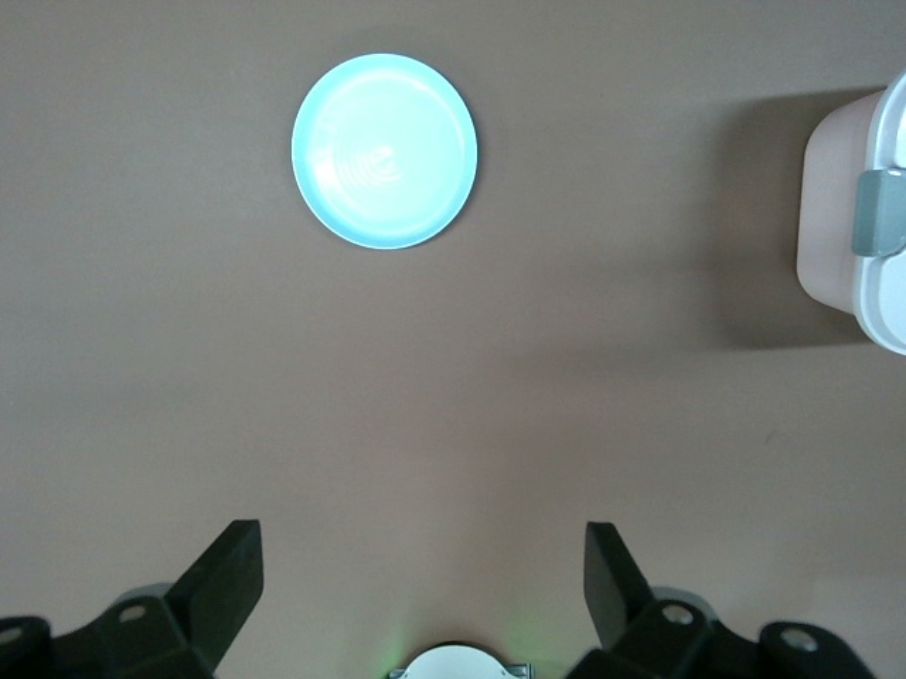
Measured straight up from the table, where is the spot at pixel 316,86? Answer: about 0.018 m
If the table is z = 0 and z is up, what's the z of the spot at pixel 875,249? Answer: about 0.158 m
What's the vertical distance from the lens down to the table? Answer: about 0.588 m
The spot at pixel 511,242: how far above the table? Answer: about 0.000 m
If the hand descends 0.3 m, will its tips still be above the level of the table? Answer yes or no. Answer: yes
